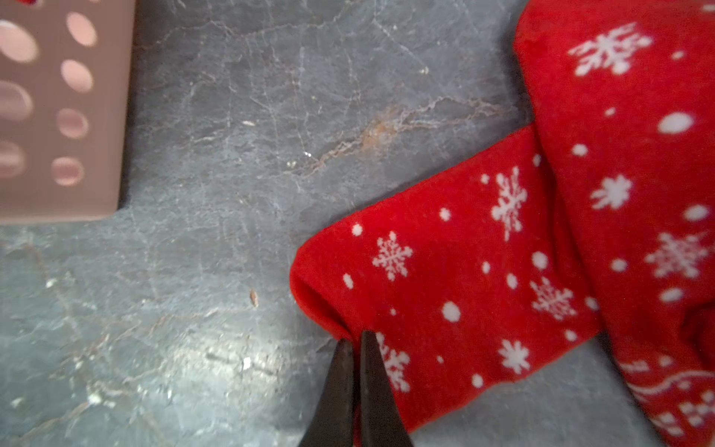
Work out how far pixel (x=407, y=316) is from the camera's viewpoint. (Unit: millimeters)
About 97 mm from the camera.

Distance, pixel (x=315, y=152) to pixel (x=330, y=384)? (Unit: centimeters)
7.9 cm or so.

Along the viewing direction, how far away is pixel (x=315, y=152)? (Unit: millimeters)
The camera is 107 mm from pixel (x=315, y=152).

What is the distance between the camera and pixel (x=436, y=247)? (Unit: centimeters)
I'd say 9.8 cm.

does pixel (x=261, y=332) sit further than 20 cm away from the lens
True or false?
false

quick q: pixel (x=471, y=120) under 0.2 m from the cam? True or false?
true

